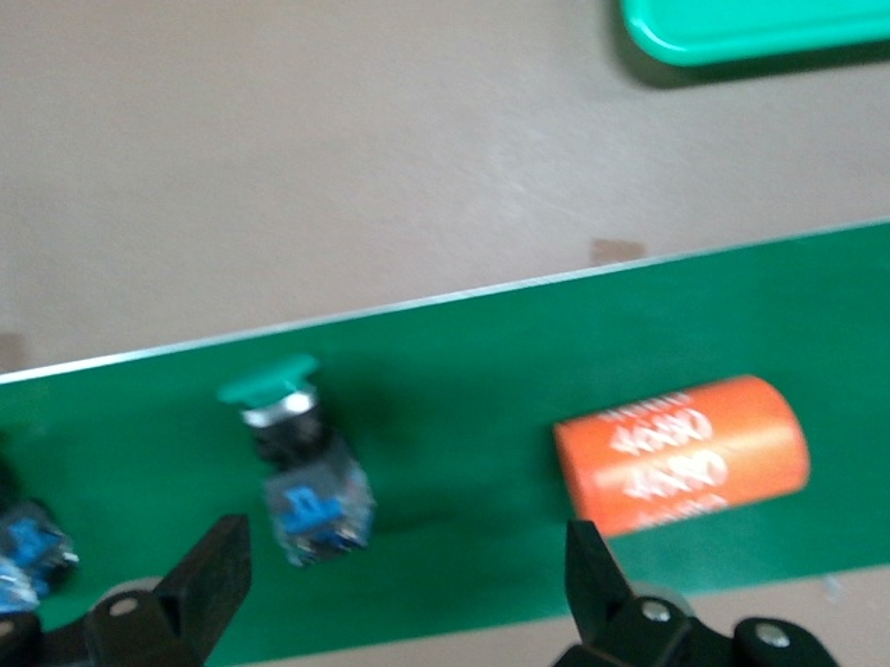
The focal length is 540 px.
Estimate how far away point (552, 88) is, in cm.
28.4
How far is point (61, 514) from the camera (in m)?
0.235
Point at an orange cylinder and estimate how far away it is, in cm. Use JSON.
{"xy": [700, 450], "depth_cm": 20.0}
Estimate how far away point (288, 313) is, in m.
0.299
